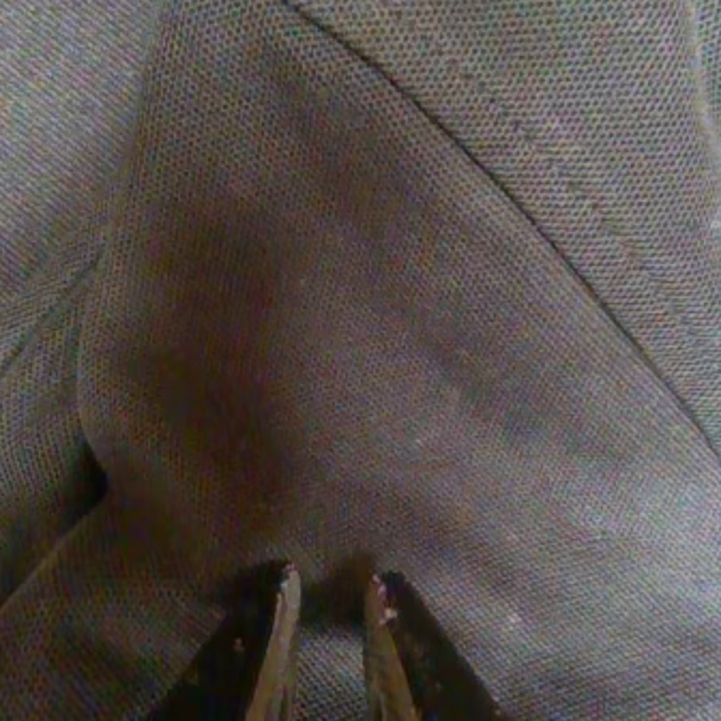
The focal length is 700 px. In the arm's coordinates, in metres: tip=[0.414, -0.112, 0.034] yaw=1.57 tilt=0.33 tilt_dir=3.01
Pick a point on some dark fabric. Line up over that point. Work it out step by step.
Dark fabric: pixel (466, 275)
Where the gripper would land: (328, 566)
Offset right in the image ≈ 0.019 m
Offset up in the image ≈ 0.044 m
Image right, in the arm's axes = (cos(yaw), sin(yaw)) = (cos(1.57), sin(1.57)) = (0.001, 1.000)
Image up, in the arm's axes = (-sin(yaw), cos(yaw)) = (-1.000, 0.001)
Move = offset right × image right + offset up × image up = 0.019 × (0.001, 1.000) + 0.044 × (-1.000, 0.001) = (-0.044, 0.019) m
Target = tip + move = (0.414, -0.112) + (-0.044, 0.019) = (0.370, -0.093) m
Length of the move = √((-0.044)² + 0.019²) = 0.048 m
Lined up to begin with (within 0.02 m)? 0.048 ≥ 0.02, so no
